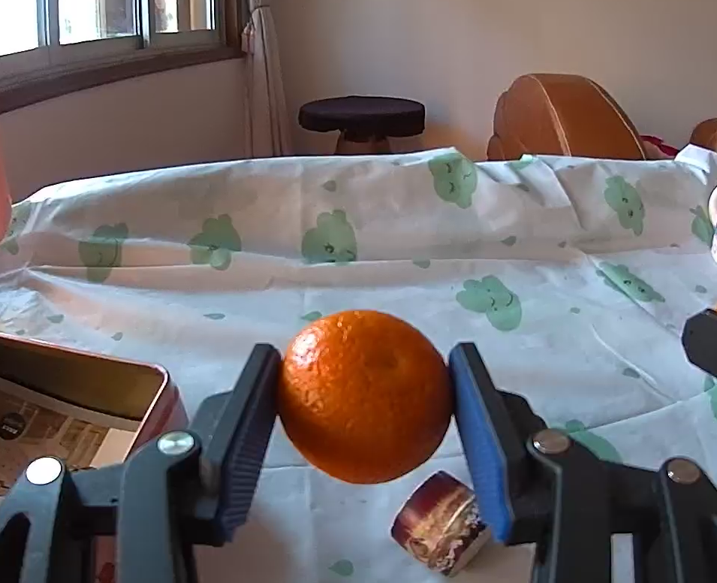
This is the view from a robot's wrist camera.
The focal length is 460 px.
Of the spot at pixel (640, 388) and the spot at pixel (319, 67), nearest the camera position is the spot at pixel (640, 388).
The Euclidean distance from the spot at pixel (640, 388) to the spot at pixel (398, 419) measures 20 centimetres.
The distance from the camera to the spot at pixel (398, 419) is 10 centimetres.
The estimated depth of the spot at pixel (238, 114) from the camera is 215 centimetres.
The Euclidean distance from the spot at pixel (686, 268) to the spot at pixel (174, 184) measures 47 centimetres.
The z-distance from the camera to the spot at pixel (174, 184) is 37 centimetres.
The spot at pixel (686, 268) lies at roughly 34 centimetres from the camera.
The scene depth at the spot at pixel (571, 311) is 29 centimetres.
